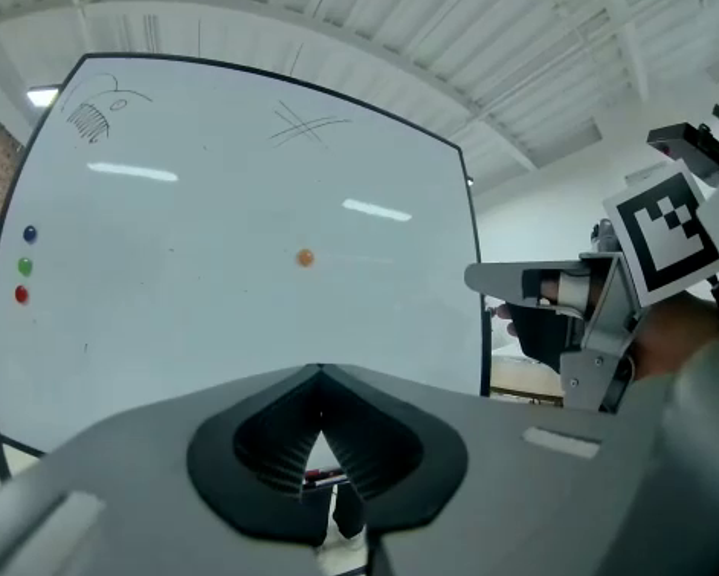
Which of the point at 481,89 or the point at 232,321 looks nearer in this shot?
the point at 232,321

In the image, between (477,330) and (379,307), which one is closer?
(379,307)

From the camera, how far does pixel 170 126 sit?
0.945 feet

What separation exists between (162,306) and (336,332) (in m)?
0.31

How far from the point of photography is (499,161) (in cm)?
285.9

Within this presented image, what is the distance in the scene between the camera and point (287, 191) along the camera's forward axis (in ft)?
1.35

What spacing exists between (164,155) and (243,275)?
0.28 metres

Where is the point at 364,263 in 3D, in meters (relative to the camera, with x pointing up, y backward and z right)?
(0.052, -0.490, 0.010)

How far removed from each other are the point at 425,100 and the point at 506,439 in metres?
2.68

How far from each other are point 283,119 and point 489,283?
51.8 centimetres

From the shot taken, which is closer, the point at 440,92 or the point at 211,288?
the point at 211,288

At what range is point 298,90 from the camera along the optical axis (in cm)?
43.9

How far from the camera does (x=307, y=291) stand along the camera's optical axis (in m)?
0.42

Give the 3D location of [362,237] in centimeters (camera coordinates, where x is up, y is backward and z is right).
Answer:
(10.9, -49.3, 0.8)

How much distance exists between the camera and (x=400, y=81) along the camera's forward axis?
1475 mm

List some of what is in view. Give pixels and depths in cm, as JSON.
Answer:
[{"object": "orange magnet", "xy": [306, 257], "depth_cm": 42.3}]

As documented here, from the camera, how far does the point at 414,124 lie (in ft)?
2.11

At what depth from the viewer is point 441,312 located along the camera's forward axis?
1.969 ft
